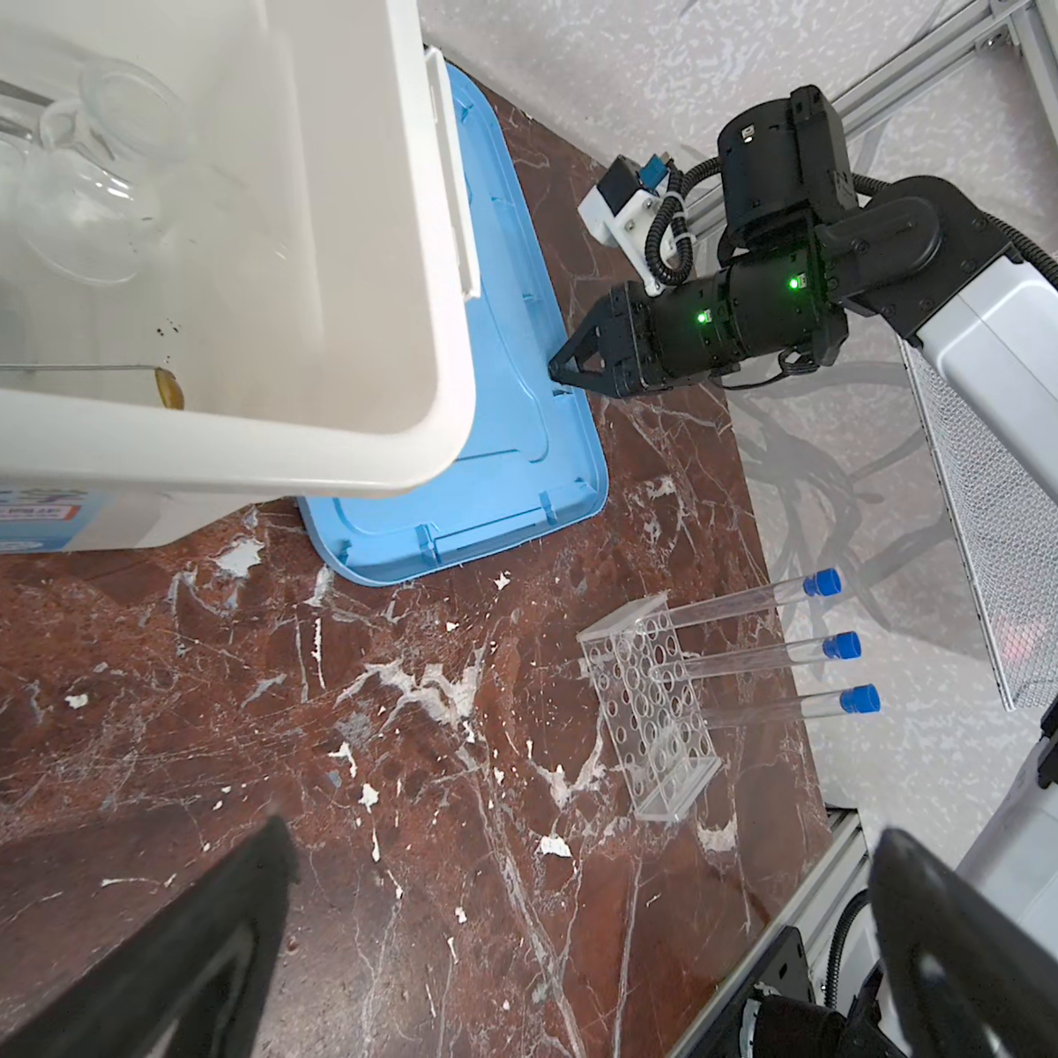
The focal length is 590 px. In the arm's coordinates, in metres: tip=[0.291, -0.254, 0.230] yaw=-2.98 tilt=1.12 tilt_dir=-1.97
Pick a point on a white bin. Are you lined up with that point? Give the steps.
White bin: pixel (294, 302)
Going straight down, the gripper lands at: (153, 830)
Offset right in the picture ≈ -0.024 m (measured in the arm's xy plane; from this camera angle, the point appears right of the landing spot)
Offset up in the picture ≈ 0.158 m
Picture right, in the arm's axes = (cos(yaw), sin(yaw)) = (cos(-2.98), sin(-2.98)) = (-0.987, -0.161)
Picture up, in the arm's axes = (-sin(yaw), cos(yaw)) = (0.161, -0.987)
Move = offset right × picture right + offset up × picture up = -0.024 × (-0.987, -0.161) + 0.158 × (0.161, -0.987) = (0.049, -0.152) m
Goal = tip + move = (0.291, -0.254) + (0.049, -0.152) = (0.340, -0.406) m
Distance to move = √(0.049² + (-0.152)²) = 0.160 m
Lined up (within 0.02 m)? 0.160 ≥ 0.02, so no
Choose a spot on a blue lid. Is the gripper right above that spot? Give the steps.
Blue lid: pixel (524, 482)
Going straight down, the gripper lands at: (153, 830)
Offset right in the picture ≈ 0.176 m
Offset up in the picture ≈ 0.201 m
Picture right, in the arm's axes = (cos(yaw), sin(yaw)) = (cos(-2.98), sin(-2.98)) = (-0.987, -0.161)
Picture up, in the arm's axes = (-sin(yaw), cos(yaw)) = (0.161, -0.987)
Move = offset right × picture right + offset up × picture up = 0.176 × (-0.987, -0.161) + 0.201 × (0.161, -0.987) = (-0.141, -0.227) m
Goal = tip + move = (0.291, -0.254) + (-0.141, -0.227) = (0.150, -0.481) m
Distance to move = √((-0.141)² + (-0.227)²) = 0.267 m
Lined up (within 0.02 m)? 0.267 ≥ 0.02, so no
